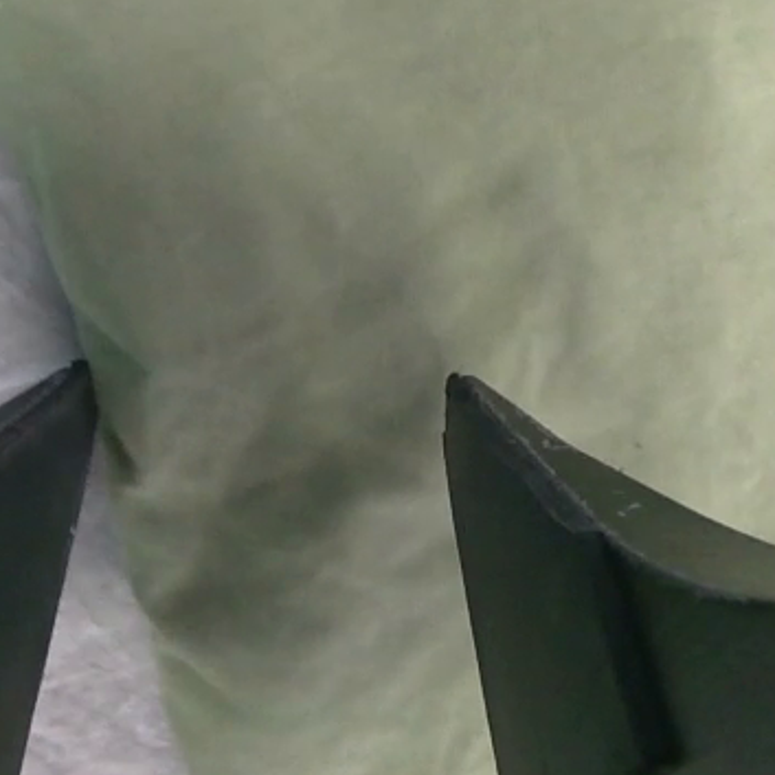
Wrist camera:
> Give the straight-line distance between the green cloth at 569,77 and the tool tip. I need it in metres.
0.077 metres, roughly.
